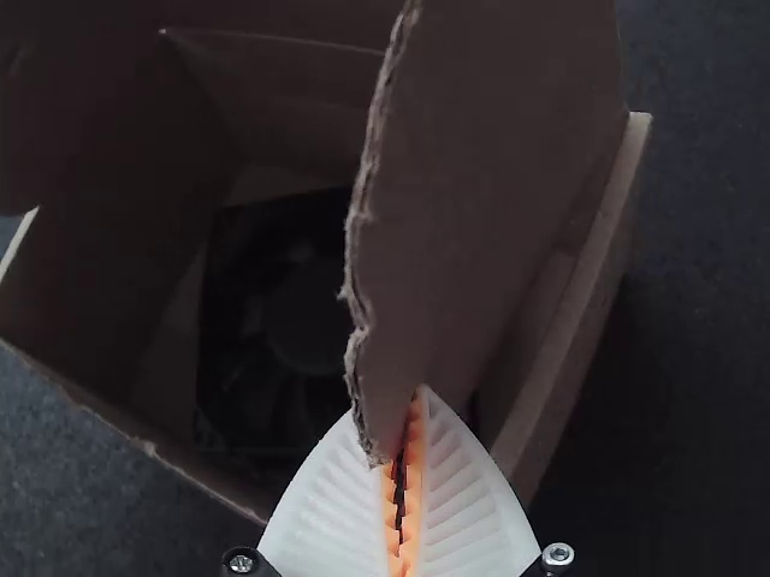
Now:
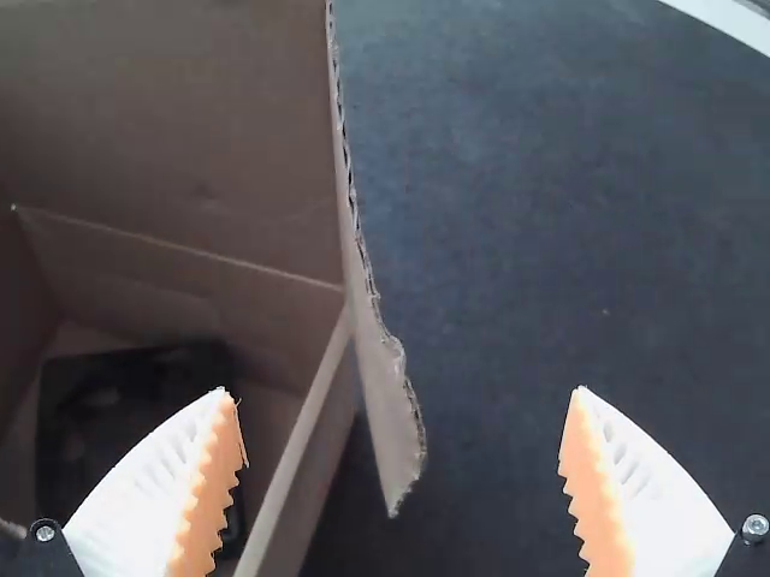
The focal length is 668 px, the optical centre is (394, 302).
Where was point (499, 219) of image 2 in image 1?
[690, 25]
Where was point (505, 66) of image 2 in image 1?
out of view
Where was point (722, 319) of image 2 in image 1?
out of view
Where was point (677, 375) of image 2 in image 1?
out of view
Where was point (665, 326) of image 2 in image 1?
out of view
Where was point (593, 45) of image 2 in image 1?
out of view
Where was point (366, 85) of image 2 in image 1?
out of view
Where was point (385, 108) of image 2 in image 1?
out of view
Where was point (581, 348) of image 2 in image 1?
out of view
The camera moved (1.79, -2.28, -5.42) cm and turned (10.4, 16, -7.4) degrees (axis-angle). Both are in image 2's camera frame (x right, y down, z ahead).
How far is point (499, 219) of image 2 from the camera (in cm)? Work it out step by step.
Match in image 1: (690, 25)
Lens distortion: too large to triangulate
Depth by eye ≈ 38.9 cm
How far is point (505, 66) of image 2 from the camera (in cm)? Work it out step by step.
Match in image 1: out of view, so can't triangulate
Depth by eye ≈ 49.4 cm
